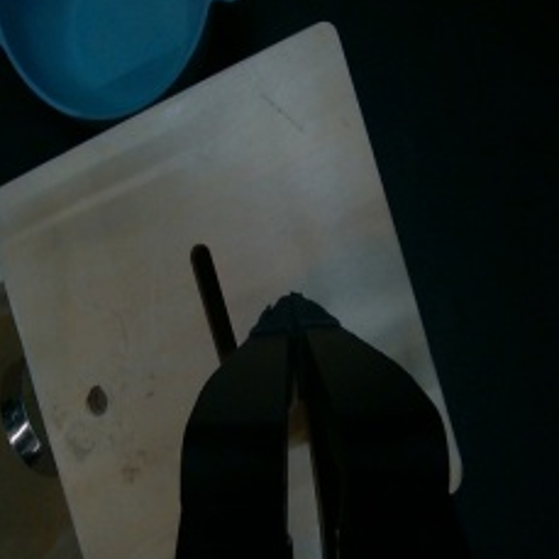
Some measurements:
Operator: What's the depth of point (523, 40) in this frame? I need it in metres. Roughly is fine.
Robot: Approx. 0.25 metres.
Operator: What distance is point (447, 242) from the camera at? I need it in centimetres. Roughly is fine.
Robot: Approx. 25 centimetres.
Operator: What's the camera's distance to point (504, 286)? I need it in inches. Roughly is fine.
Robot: Approx. 10 inches.
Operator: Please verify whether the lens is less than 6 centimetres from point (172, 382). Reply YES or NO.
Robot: NO.
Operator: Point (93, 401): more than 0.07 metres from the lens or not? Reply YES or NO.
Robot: YES.
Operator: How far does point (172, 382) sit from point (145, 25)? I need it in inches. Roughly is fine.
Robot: Approx. 7 inches.
